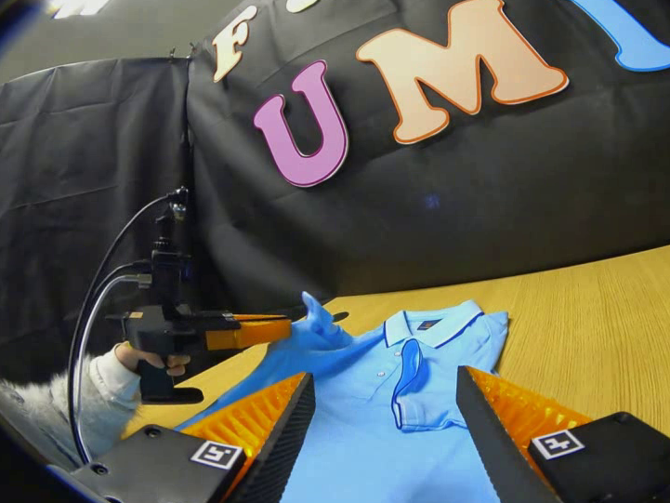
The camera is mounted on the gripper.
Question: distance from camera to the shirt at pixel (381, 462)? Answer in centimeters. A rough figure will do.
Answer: 20

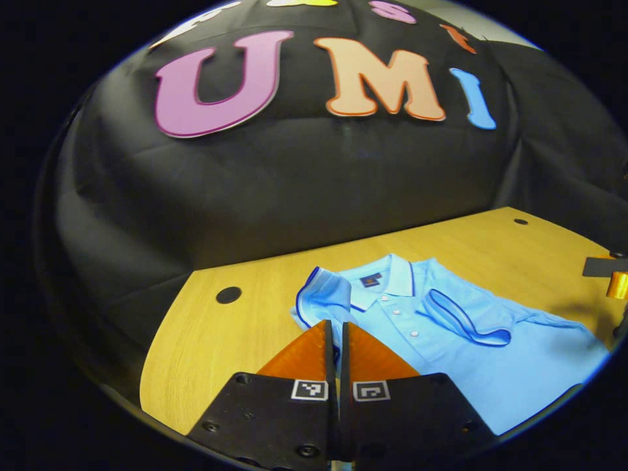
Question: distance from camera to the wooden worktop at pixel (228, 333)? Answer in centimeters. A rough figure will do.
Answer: 25

